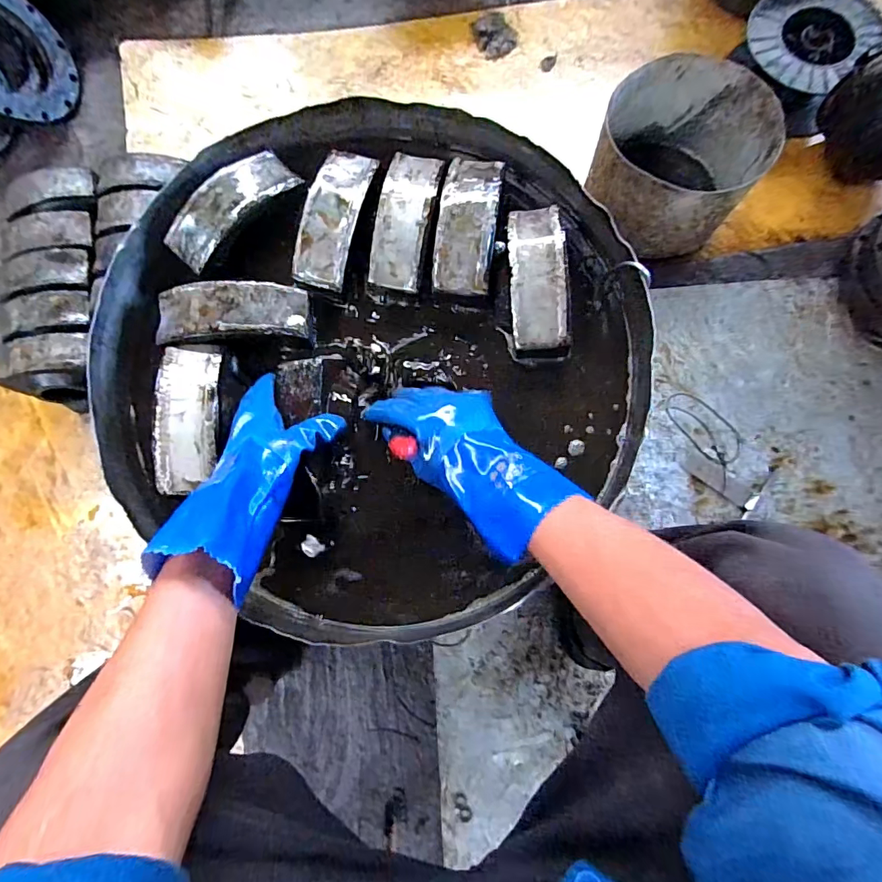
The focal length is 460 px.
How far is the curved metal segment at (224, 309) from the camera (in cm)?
49.4
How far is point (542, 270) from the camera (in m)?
0.478
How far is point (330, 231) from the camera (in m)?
0.503
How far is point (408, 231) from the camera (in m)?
0.501
